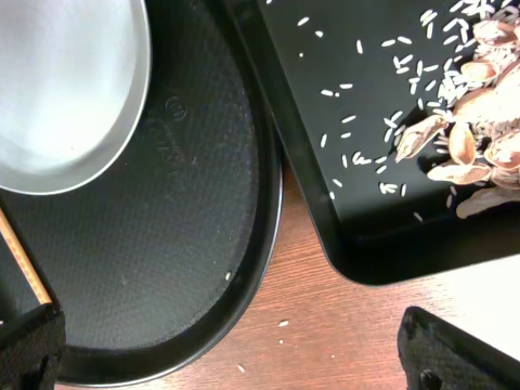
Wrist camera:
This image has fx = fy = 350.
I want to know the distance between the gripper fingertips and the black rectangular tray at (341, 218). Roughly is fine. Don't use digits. one hundred forty millimetres
